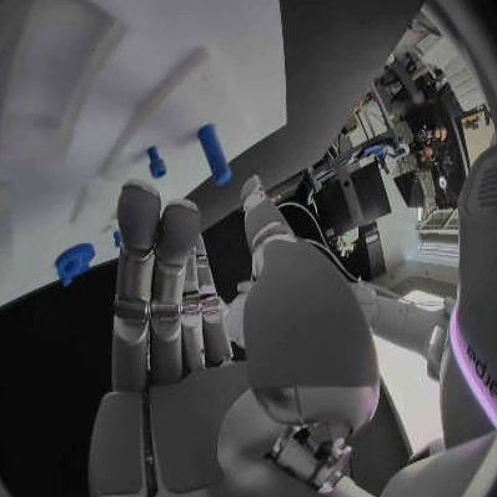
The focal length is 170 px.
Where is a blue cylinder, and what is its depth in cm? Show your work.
Position in the image: (220, 170)
Endpoints: (204, 127), (225, 184)
Size in the image = √((225 − 204)² + (184 − 127)²) = 61 px
Physical size ≈ 4.6 cm
Distance from the camera = focal length × physical size / size in the image = 170 × 4.6 / 61 = 12.8 cm
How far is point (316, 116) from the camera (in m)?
0.203
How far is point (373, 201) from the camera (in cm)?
82.3
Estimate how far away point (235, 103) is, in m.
0.117
